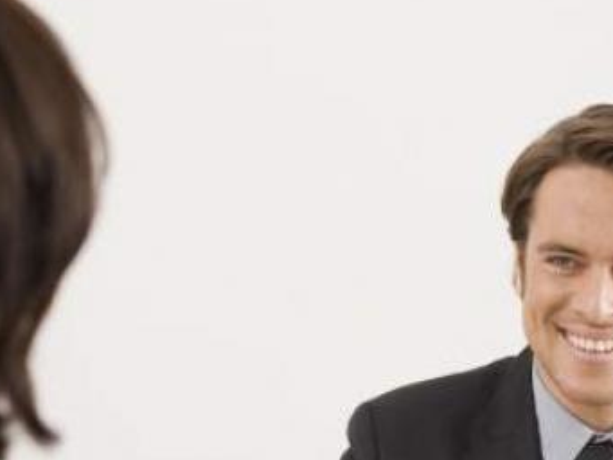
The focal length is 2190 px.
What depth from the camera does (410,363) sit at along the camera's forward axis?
3.75 m

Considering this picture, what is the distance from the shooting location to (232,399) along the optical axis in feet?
12.5

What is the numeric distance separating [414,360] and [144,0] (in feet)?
2.55

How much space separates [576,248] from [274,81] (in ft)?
4.94

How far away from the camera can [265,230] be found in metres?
3.79

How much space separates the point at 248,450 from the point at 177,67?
68cm

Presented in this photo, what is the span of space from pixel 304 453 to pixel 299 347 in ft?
0.60

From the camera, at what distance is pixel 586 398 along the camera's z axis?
7.58 feet

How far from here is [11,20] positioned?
99 centimetres

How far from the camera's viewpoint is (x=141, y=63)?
3802 mm

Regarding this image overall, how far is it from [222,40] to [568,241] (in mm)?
1543

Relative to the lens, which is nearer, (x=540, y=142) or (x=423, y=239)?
(x=540, y=142)

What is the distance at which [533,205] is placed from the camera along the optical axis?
2.38 meters

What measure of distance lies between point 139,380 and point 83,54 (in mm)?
575

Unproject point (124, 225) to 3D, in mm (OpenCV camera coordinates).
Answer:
(-316, -8, 3811)

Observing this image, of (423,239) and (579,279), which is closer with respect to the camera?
(579,279)

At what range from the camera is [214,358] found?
12.5 feet

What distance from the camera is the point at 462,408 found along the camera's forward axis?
2388 mm

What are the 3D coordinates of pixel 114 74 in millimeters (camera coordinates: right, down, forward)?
(-334, -270, 3808)

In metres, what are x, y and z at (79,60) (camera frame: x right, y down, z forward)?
(-0.39, -0.29, 3.77)
